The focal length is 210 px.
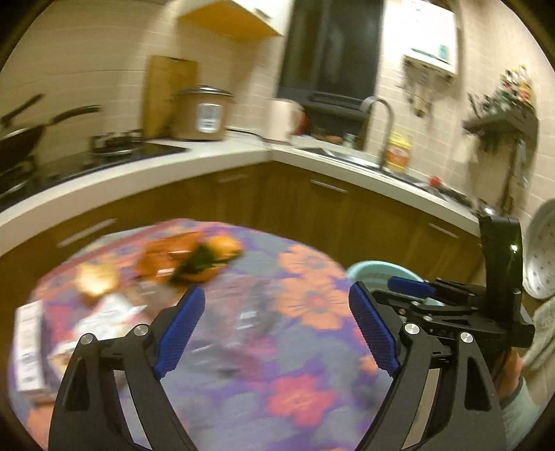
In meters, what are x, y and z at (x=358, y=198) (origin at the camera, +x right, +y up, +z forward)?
(0.312, 0.119, 0.773)

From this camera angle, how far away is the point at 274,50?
107.2cm

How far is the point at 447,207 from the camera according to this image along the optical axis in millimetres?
604

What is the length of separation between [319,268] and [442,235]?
24.90 inches

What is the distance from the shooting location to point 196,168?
532 mm

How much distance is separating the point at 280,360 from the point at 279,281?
0.132m

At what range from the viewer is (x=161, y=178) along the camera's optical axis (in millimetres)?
443

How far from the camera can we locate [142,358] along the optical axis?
0.174 feet

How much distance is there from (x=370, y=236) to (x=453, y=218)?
359mm

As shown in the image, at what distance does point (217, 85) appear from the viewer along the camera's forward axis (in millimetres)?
1074

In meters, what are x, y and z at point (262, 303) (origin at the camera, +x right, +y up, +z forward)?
(-0.021, -0.101, 0.281)

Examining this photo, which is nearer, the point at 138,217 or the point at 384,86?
the point at 138,217

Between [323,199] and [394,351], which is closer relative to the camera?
[394,351]

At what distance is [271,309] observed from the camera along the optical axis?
27.3 centimetres

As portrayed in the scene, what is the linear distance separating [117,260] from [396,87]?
1488 mm

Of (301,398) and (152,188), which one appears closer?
(301,398)

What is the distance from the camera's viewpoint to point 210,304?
26.3 centimetres
